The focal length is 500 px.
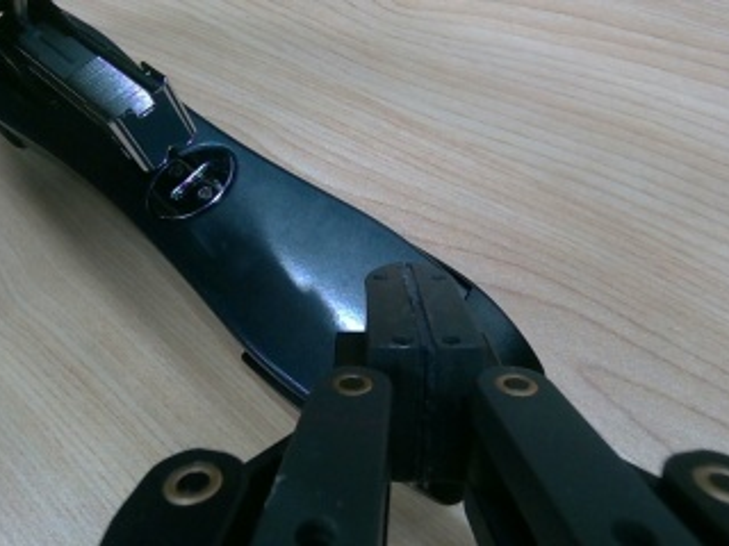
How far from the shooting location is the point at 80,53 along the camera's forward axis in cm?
13.6

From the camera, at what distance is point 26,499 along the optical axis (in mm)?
122

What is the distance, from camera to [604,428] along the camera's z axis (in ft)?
0.372

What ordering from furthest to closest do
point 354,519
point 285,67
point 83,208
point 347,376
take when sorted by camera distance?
point 285,67, point 83,208, point 347,376, point 354,519

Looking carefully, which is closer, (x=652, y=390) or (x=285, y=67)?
(x=652, y=390)

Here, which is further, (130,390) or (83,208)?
(83,208)

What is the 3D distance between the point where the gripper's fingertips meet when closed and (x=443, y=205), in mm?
47

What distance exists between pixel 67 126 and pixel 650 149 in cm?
18.2

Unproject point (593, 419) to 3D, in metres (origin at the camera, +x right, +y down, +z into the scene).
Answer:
(0.053, 0.034, 0.115)

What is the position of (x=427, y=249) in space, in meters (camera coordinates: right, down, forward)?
(0.018, -0.007, 0.142)

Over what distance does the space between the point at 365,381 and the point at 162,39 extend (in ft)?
0.643

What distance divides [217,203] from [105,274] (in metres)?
0.044

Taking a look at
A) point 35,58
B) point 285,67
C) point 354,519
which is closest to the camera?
point 354,519

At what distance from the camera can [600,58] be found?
16.9 cm

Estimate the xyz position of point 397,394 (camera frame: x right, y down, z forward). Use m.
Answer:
(0.005, 0.018, 0.074)

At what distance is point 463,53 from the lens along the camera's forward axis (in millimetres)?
179

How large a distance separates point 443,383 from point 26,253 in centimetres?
15.1

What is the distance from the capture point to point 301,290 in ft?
0.407

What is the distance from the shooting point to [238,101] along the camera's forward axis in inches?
7.16

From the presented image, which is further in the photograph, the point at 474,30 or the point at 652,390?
the point at 474,30

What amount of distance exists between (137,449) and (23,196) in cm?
10.6

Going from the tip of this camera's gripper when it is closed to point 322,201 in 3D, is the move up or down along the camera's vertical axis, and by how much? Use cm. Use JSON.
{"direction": "up", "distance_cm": 2.6}

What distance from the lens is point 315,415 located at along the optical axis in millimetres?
63

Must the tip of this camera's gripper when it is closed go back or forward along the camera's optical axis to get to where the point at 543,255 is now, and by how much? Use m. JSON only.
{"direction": "forward", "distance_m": 0.024}

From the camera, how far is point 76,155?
0.154 metres

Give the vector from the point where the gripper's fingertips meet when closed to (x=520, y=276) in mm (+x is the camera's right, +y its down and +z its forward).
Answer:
(34, -5, 22)
